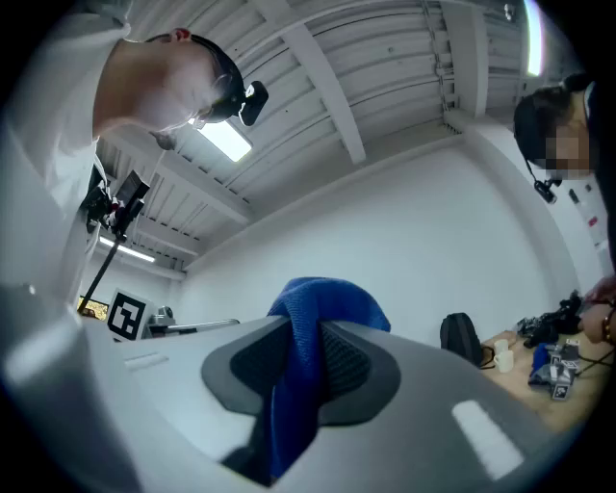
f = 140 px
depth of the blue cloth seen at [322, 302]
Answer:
10.5 cm
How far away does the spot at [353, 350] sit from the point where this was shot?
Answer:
6.2 cm
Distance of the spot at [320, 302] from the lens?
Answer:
10.5 cm
